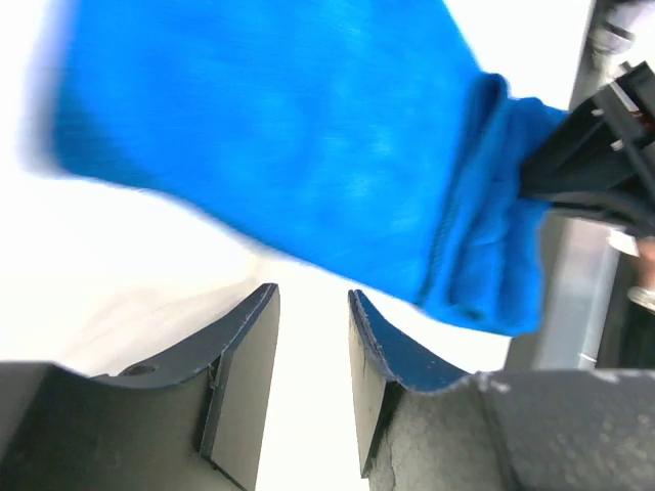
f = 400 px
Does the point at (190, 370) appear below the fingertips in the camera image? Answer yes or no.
Yes.

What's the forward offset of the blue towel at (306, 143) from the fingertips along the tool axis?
2.2 inches.

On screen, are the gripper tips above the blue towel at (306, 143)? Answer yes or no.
No.

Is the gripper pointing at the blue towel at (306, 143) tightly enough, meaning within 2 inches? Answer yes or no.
Yes.

